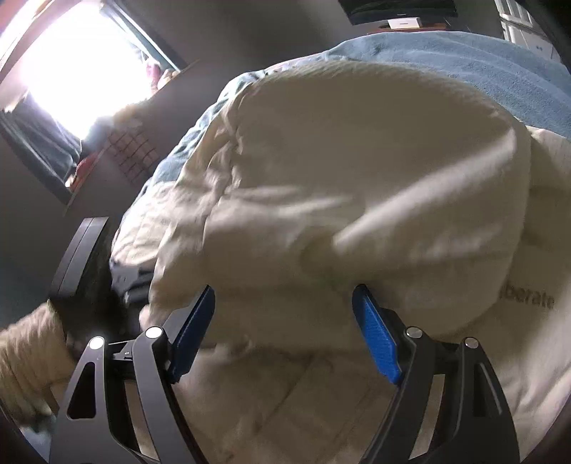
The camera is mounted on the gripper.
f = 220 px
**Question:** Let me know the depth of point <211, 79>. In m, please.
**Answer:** roughly 1.34 m

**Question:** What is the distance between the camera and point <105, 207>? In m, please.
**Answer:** roughly 1.09 m

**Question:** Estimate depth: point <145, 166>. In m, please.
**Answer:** roughly 1.22 m

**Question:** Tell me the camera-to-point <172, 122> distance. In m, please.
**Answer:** roughly 1.26 m

